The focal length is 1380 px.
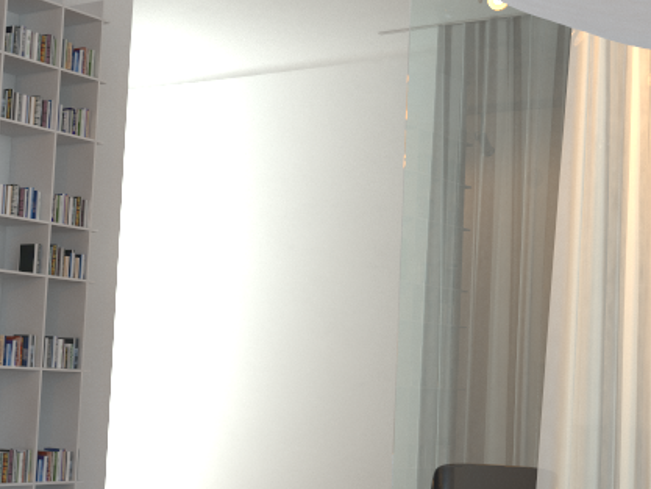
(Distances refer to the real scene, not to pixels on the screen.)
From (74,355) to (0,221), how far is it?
0.55 meters

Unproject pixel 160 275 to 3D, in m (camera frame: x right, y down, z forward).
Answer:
(-0.95, 0.18, 7.89)

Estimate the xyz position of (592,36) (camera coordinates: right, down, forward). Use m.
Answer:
(0.55, -0.42, 2.83)

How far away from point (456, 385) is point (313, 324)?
14.2 feet

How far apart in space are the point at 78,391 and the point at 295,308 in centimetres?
244

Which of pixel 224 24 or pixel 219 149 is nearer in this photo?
pixel 224 24

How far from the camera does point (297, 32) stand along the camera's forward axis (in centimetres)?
682

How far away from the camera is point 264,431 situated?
24.1ft

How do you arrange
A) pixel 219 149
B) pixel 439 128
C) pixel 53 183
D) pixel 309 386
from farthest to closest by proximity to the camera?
1. pixel 219 149
2. pixel 309 386
3. pixel 53 183
4. pixel 439 128

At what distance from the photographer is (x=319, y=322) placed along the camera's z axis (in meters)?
7.21

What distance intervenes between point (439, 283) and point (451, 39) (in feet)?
1.75

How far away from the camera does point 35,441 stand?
480 cm

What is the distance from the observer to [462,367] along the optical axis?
2923mm

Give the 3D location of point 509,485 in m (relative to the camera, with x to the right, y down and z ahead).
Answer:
(0.38, 0.49, 2.83)

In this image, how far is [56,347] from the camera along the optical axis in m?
4.91

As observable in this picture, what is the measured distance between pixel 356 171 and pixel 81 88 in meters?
2.31

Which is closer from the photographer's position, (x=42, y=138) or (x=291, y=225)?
(x=42, y=138)

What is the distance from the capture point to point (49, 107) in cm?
492

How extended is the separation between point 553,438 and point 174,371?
515 cm

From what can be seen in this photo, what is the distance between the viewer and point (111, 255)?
5.45 meters

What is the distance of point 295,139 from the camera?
7.43m

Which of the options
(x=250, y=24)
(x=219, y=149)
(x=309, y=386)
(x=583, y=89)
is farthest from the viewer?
(x=219, y=149)

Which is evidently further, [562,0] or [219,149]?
[219,149]
